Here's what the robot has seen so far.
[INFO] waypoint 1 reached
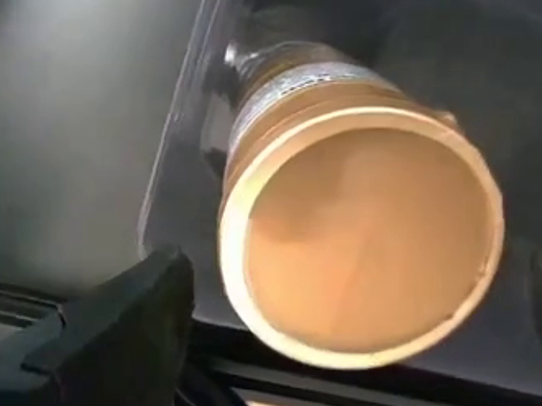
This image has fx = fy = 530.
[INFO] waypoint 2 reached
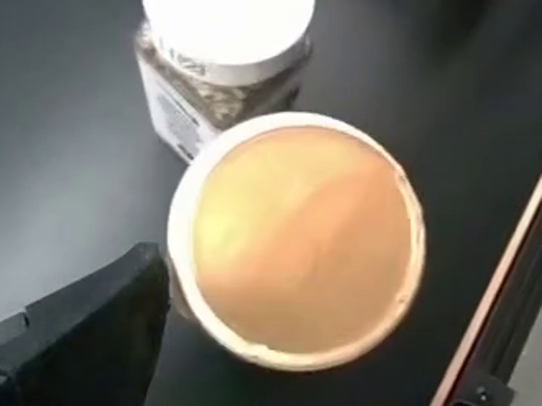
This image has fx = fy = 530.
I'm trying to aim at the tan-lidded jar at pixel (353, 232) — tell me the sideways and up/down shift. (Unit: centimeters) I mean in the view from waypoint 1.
0.1 cm left, 0.6 cm up
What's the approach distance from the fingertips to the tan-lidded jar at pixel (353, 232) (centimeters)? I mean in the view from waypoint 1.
0.8 cm
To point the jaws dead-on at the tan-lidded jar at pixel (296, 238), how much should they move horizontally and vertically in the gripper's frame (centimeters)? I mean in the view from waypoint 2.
1.3 cm left, 0.1 cm up
